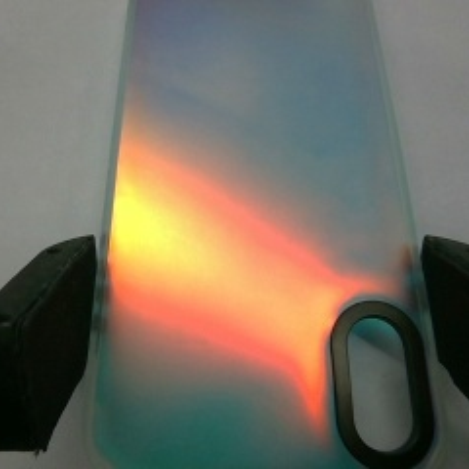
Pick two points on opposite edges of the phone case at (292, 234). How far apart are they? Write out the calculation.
Physical size ≈ 7.7 cm
Edge pixels: (106, 234), (411, 234)
Apparent size = 411 − 106 = 305 px
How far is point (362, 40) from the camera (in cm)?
13.6
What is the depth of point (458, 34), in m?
0.136
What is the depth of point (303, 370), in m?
0.081
